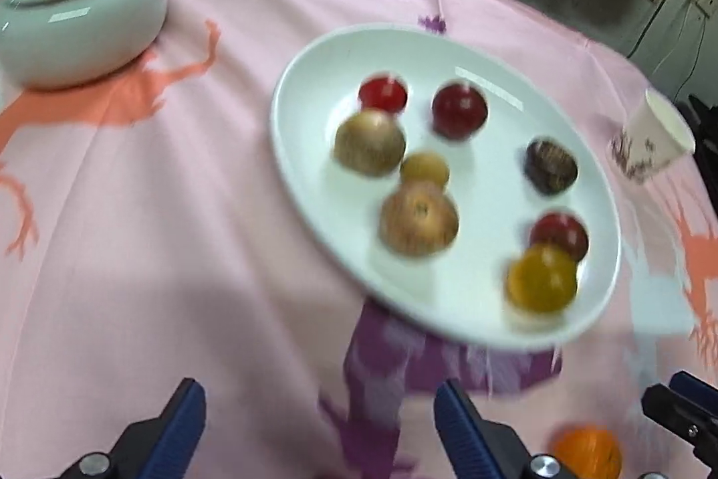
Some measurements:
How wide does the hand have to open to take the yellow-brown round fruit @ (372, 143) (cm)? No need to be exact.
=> 4
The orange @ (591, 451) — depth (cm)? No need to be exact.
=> 17
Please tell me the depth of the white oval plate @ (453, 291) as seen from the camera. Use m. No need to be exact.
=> 0.22
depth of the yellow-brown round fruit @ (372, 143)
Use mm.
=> 221
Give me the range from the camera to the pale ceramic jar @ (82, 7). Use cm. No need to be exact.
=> 18
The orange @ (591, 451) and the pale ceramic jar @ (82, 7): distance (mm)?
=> 393
